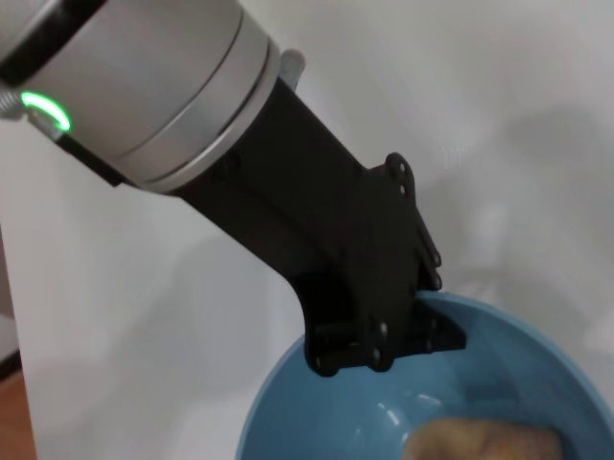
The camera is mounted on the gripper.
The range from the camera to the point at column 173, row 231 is 457 mm.
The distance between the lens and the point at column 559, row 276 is 327 mm.
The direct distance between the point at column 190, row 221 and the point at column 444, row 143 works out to 202 mm.
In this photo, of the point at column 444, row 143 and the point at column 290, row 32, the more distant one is the point at column 290, row 32.
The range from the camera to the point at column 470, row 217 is 358 mm.
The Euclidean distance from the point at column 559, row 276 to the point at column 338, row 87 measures 207 mm.
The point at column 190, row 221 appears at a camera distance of 454 mm.
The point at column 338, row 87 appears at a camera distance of 433 mm.
